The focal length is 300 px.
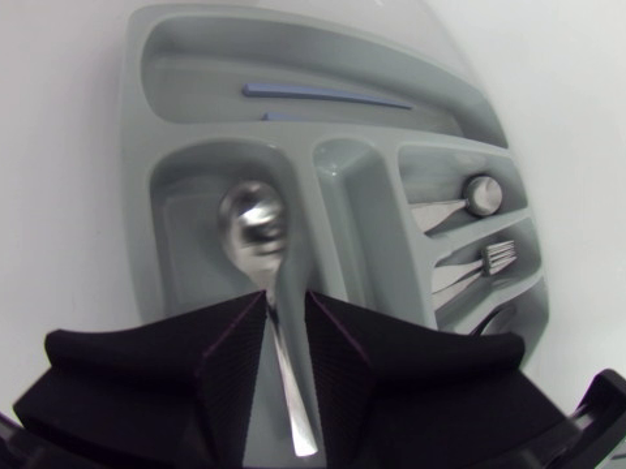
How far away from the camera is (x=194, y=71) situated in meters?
0.142

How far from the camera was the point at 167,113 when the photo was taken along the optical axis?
12.9 centimetres

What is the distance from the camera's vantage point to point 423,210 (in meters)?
0.213

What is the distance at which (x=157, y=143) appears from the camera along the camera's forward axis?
0.300 ft

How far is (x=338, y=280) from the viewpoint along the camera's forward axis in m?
0.113

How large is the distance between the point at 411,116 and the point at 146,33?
0.782 feet

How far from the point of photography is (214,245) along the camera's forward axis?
12.8 centimetres

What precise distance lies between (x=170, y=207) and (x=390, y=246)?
0.346ft

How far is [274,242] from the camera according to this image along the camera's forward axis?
0.111 meters

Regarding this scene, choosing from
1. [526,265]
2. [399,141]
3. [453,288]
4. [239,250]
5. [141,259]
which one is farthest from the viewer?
[526,265]

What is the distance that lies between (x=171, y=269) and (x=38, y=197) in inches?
2.84

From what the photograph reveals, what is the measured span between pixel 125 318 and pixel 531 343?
1.045ft

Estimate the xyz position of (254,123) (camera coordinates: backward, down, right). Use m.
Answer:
(-0.111, -0.045, -0.023)

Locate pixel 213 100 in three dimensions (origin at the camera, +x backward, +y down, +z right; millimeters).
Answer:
(-145, -74, -54)

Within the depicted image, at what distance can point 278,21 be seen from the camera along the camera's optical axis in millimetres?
133

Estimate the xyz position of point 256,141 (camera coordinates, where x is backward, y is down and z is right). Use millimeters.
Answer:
(-110, -36, -22)

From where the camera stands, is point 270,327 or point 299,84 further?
point 299,84

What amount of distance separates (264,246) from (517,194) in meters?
0.294

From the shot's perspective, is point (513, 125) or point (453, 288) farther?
point (513, 125)

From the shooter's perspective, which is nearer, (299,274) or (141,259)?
(141,259)

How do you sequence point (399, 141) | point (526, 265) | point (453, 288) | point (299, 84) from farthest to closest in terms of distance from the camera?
1. point (526, 265)
2. point (453, 288)
3. point (299, 84)
4. point (399, 141)

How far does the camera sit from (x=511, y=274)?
0.852ft

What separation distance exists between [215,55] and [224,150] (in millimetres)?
81
